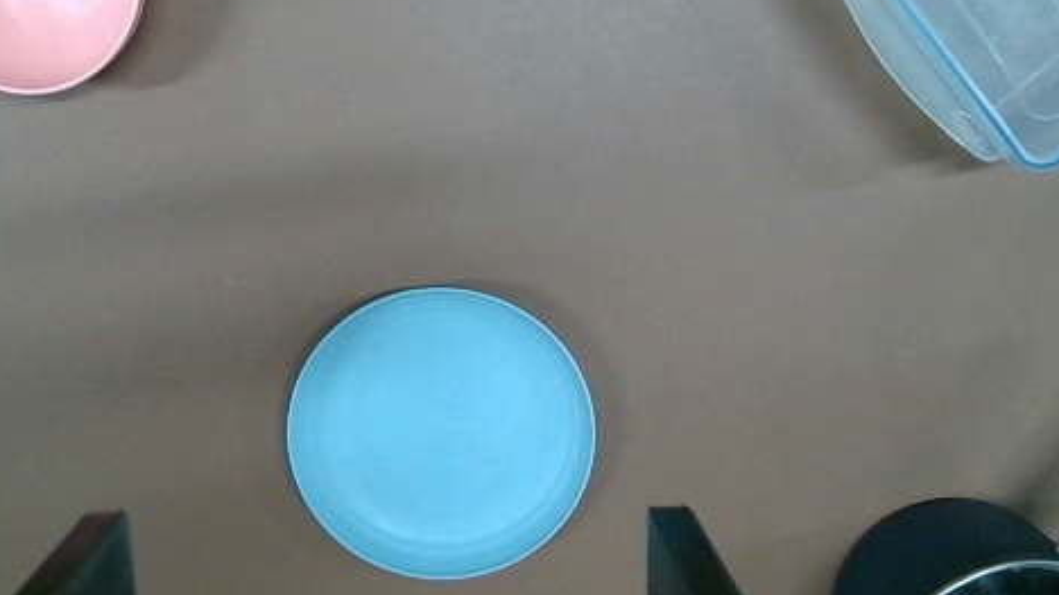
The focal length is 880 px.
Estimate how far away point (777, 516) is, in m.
0.59
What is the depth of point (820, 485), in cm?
58.7
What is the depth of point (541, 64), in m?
0.55
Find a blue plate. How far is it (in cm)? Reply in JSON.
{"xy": [442, 430], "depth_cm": 58.5}
